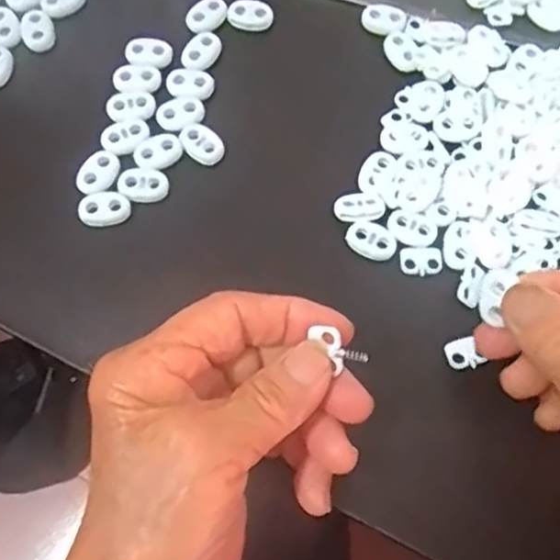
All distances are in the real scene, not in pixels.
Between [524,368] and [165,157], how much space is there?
0.592 ft

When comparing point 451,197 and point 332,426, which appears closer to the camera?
point 332,426

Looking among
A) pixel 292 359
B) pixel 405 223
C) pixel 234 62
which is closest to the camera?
pixel 292 359

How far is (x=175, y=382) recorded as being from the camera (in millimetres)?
212

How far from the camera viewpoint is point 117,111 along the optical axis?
317 mm

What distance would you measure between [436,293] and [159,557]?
16.2 centimetres

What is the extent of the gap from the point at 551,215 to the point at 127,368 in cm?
20.0

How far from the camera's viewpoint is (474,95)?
1.054 feet

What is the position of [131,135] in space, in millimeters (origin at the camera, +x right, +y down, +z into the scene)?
(-68, -67, 315)

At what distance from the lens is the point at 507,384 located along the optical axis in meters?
0.250

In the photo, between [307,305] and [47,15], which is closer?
[307,305]

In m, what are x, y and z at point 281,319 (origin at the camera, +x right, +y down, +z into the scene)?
(0.000, 0.014, 0.233)

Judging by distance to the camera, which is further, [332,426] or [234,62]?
[234,62]

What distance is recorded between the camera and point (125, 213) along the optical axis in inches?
12.03

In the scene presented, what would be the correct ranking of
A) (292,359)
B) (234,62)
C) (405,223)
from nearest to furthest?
1. (292,359)
2. (405,223)
3. (234,62)

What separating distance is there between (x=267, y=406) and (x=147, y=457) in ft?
0.136

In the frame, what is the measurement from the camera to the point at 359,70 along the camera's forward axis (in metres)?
0.332

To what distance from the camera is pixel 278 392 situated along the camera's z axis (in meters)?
0.222

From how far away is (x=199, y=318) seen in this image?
22.4 cm

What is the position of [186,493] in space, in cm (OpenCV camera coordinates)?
(-2.7, 6.2, 19.5)

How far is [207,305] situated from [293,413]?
46 millimetres

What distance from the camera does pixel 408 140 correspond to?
12.41 inches

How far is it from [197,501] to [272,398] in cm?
4.1
